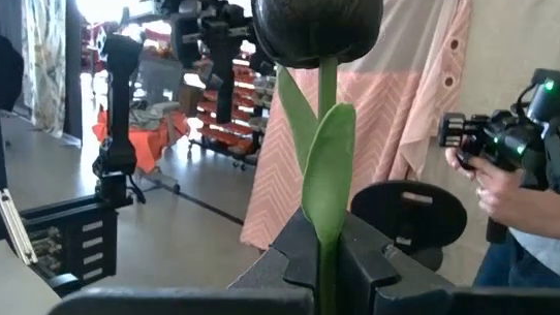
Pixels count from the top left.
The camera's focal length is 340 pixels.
Where along the depth axis is the spot at <409, 197>, counting from the camera? -> It's 117 cm away.
How far is the black tulip at <316, 19> from me, looking through this camera? -> Approximately 9 cm.
the depth at the spot at <406, 145>? -> Roughly 169 cm.
Less than 200 cm between the lens and the spot at <70, 157>? -> no
How much depth separates the spot at <18, 295> from the spot at <297, 183>? -> Just about 167 cm.
More than 180 cm between the camera and the spot at <86, 101>? -> yes
What's the depth to the spot at <474, 20>? -> Roughly 153 cm.
Checking: how far is the spot at <86, 101> from the black tulip at <316, 19>? -> About 434 cm apart.
